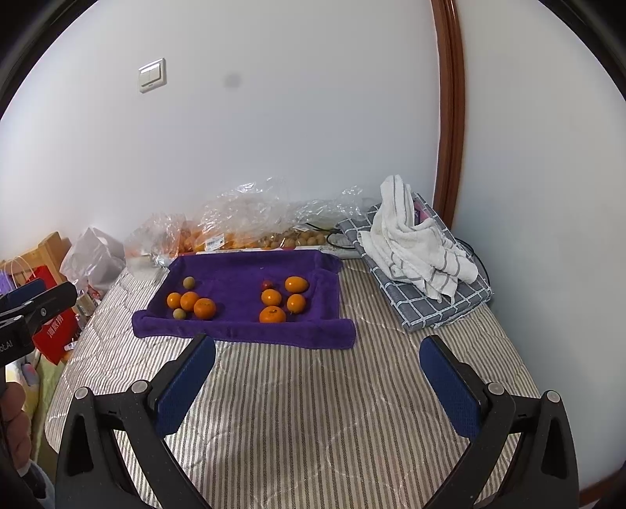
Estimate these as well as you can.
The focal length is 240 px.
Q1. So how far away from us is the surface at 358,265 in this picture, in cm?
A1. 52.8 cm

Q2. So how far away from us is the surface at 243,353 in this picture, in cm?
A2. 34.7 cm

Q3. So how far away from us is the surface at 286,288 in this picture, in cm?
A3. 44.3 cm

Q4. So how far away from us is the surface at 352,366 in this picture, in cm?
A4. 32.6 cm

